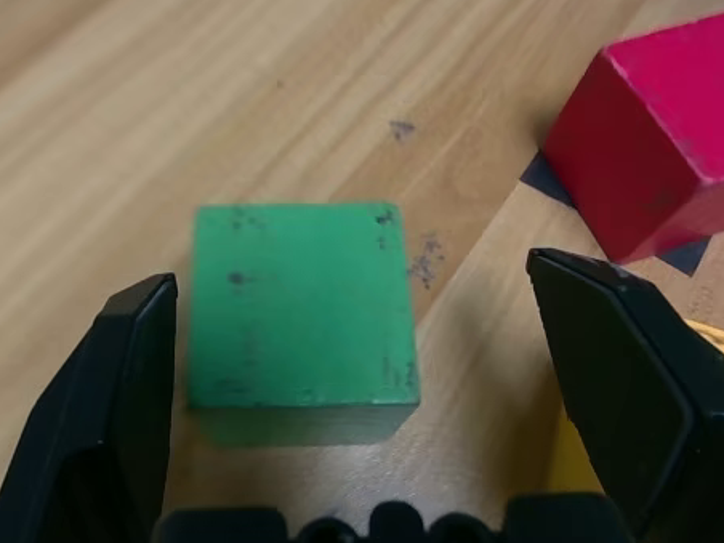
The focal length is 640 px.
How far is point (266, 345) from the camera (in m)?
0.115
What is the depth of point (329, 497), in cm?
13.5
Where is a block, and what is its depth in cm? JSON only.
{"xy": [667, 146], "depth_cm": 13.6}
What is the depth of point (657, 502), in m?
0.082
